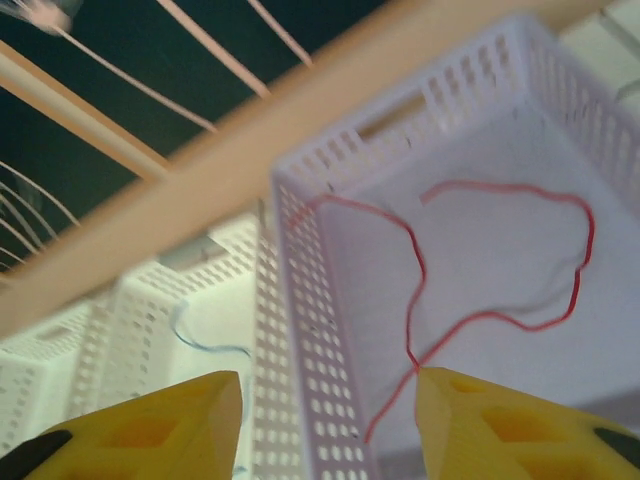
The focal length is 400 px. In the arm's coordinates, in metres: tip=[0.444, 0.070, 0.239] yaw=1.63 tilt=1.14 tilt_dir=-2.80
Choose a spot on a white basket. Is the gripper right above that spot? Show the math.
White basket: at (505, 110)
Going straight down, the gripper lands at: (513, 461)
Offset right in the image ≈ 0.073 m, after correcting for the viewing angle (in raw pixels, the point is left of the landing spot)
Offset up in the image ≈ 0.281 m
Image right, in the arm's axes = (cos(yaw), sin(yaw)) = (cos(1.63), sin(1.63)) = (-0.059, 0.998)
Image up, in the arm's axes = (-sin(yaw), cos(yaw)) = (-0.998, -0.059)
Move = offset right * image right + offset up * image up = 0.073 * (-0.059, 0.998) + 0.281 * (-0.998, -0.059) = (-0.285, 0.056) m
New position = tip + move = (0.444, 0.070) + (-0.285, 0.056) = (0.159, 0.126) m
Length of the move = sqrt((-0.285)^2 + 0.056^2) = 0.290 m
Lined up (within 0.02 m)? 0.290 >= 0.02, so no
